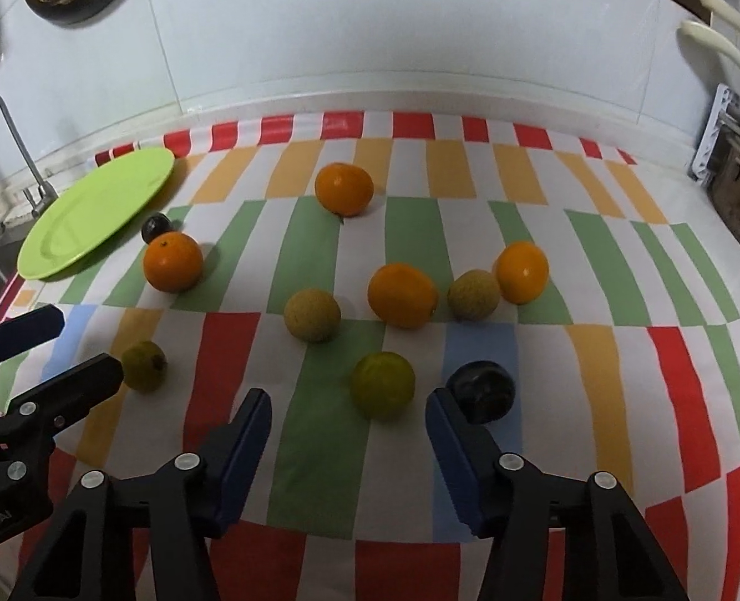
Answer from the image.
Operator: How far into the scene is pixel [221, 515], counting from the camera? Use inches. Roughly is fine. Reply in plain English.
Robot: Looking through the camera, pixel [221, 515] is about 2 inches away.
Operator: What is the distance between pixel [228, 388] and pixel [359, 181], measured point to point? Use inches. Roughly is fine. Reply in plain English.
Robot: The Euclidean distance from pixel [228, 388] to pixel [359, 181] measures 6 inches.
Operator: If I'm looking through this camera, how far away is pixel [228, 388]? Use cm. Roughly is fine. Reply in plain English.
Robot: The z-distance from the camera to pixel [228, 388] is 16 centimetres.
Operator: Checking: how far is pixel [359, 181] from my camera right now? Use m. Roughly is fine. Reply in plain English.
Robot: The distance from the camera to pixel [359, 181] is 0.22 metres.
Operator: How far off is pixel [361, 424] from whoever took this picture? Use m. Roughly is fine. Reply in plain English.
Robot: From the lens, pixel [361, 424] is about 0.15 metres away.
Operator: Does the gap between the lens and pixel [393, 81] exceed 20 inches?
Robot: No
